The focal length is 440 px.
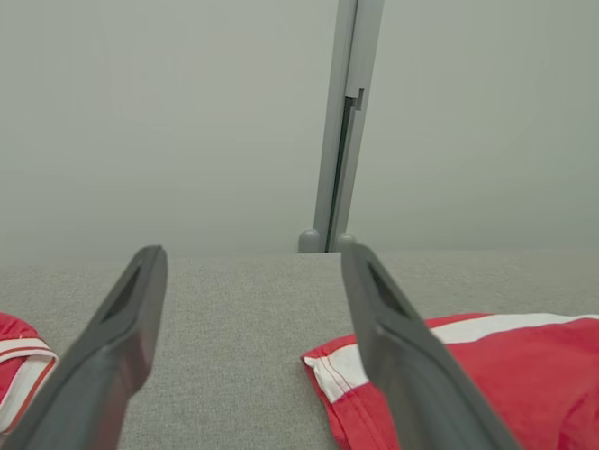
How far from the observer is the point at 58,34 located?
0.615 m

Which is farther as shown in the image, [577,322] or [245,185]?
[245,185]

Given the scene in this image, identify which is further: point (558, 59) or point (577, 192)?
point (577, 192)

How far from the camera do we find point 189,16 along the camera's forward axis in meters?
0.642

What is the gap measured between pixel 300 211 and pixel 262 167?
0.374ft

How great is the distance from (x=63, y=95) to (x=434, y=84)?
23.41 inches

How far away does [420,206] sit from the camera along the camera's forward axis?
85.2cm

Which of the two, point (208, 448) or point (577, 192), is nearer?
point (208, 448)

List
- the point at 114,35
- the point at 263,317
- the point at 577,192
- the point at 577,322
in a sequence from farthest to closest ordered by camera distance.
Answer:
1. the point at 577,192
2. the point at 114,35
3. the point at 263,317
4. the point at 577,322

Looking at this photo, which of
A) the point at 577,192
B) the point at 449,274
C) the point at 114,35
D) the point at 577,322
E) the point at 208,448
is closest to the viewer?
the point at 208,448

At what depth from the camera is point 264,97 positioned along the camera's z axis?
0.719 m

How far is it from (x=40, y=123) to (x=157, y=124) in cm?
18.2

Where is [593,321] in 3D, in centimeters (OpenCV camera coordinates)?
(18.9, 6.2, 29.6)

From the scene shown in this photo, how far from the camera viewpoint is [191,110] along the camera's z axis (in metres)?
0.703

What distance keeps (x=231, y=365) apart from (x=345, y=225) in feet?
1.793

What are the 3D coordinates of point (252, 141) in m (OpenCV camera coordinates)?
(-0.080, -0.142, 0.747)

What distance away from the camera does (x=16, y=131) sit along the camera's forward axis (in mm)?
661

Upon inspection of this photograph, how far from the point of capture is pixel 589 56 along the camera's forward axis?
77.0 cm

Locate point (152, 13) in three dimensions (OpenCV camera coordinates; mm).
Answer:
(-215, -309, 630)

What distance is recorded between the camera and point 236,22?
25.94 inches

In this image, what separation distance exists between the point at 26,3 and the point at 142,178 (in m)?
0.301

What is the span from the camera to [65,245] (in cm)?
76.3

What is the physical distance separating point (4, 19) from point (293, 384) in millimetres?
645
